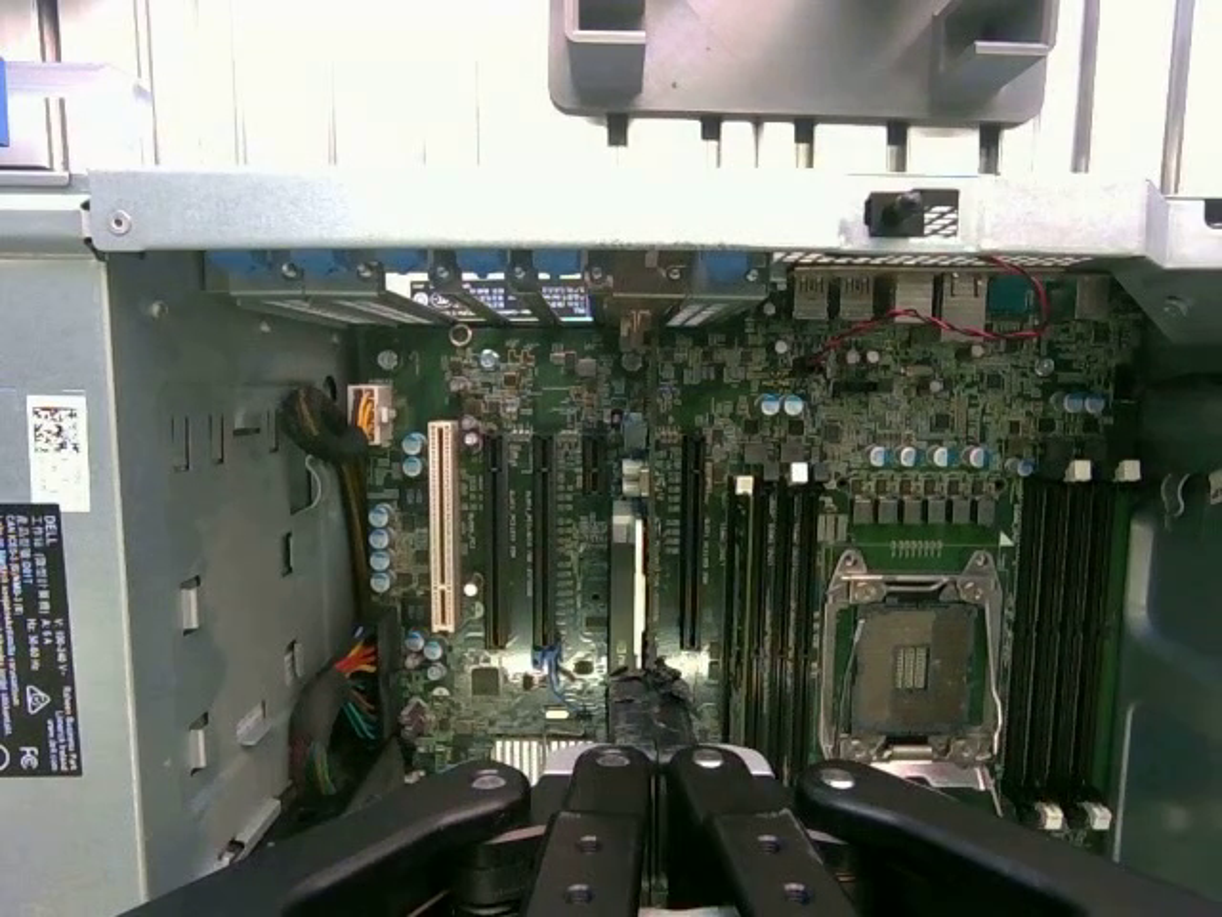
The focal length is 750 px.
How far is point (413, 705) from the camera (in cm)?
31.8
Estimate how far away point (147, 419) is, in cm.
17.8
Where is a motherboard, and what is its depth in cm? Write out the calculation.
Position in the image: (808, 505)
Edges: (369, 523), (1115, 553)
Size in pixels = √((1115 − 369)² + (553 − 523)²) = 747 px
Real size ≈ 31.2 cm
Distance = focal length × real size ÷ size in pixels = 750 × 31.2 ÷ 747 = 31.3 cm
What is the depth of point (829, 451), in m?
0.312
